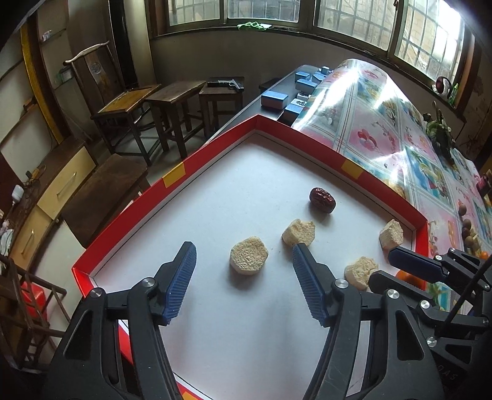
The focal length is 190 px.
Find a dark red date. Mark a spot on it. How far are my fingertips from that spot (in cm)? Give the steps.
Where the fingertips would meet: at (243, 250), depth ≈ 13.1 cm
Dark red date: at (320, 198), depth ≈ 16.4 cm
Ahead = object depth - fingertip depth = 16.4 - 13.1 = 3.3 cm
Right of the fingertips ≈ 7.1 cm
Down from the fingertips ≈ -3.8 cm
Distance = √(ahead² + right² + down²) = √(3.3² + 7.1² + (-3.8)²) = 8.7 cm
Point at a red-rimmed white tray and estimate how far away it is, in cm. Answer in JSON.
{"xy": [245, 338], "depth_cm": 10.8}
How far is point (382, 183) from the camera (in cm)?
17.2
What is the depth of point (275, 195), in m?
0.182
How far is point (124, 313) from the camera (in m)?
0.061
